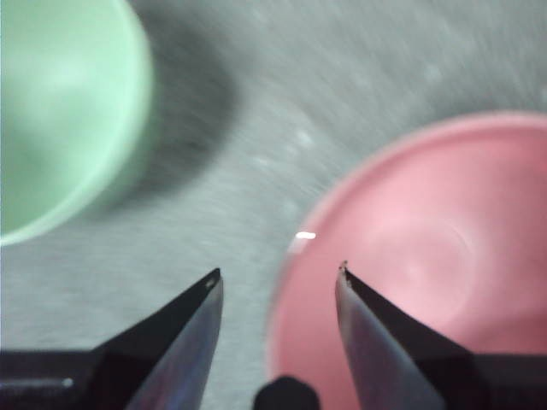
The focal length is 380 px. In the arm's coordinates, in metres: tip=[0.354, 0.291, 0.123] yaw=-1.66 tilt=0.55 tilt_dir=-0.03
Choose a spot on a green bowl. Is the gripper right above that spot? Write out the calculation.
Green bowl: pixel (79, 73)
Spot straight below the gripper: (285, 290)
Offset right in the image ≈ -0.133 m
Offset up in the image ≈ 0.132 m
Image right, in the arm's axes = (cos(yaw), sin(yaw)) = (cos(-1.66), sin(-1.66)) = (-0.089, -0.996)
Image up, in the arm's axes = (-sin(yaw), cos(yaw)) = (0.996, -0.089)
Move = offset right · image right + offset up · image up = -0.133 · (-0.089, -0.996) + 0.132 · (0.996, -0.089) = (0.143, 0.121) m
Target = tip + move = (0.354, 0.291) + (0.143, 0.121) = (0.497, 0.412) m
Distance to move = √(0.143² + 0.121²) = 0.187 m
Lined up (within 0.02 m)? 0.187 ≥ 0.02, so no
